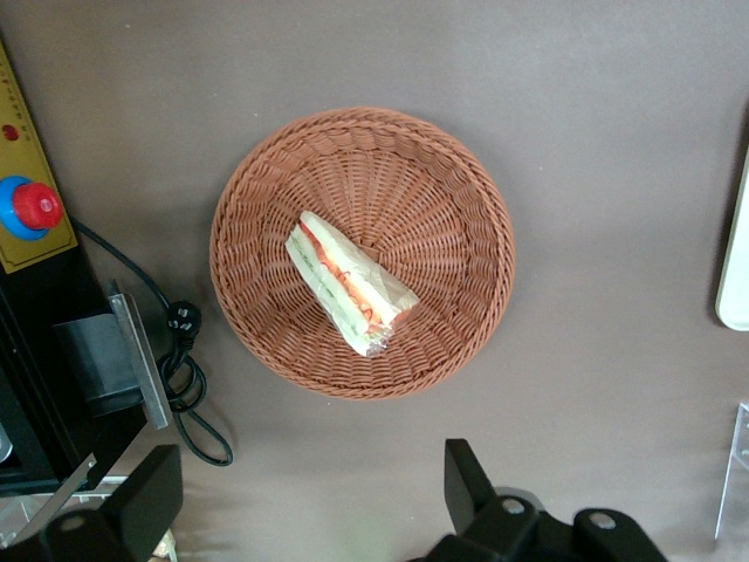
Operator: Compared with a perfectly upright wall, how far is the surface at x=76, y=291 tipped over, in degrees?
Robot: 4
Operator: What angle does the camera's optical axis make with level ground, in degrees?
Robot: 71
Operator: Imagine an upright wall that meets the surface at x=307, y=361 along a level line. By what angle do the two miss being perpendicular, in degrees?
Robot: 47
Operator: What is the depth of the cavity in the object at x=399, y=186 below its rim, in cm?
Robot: 4.2
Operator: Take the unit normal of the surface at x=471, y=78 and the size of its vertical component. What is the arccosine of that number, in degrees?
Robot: 0
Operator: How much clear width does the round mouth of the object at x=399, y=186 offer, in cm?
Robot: 27.3
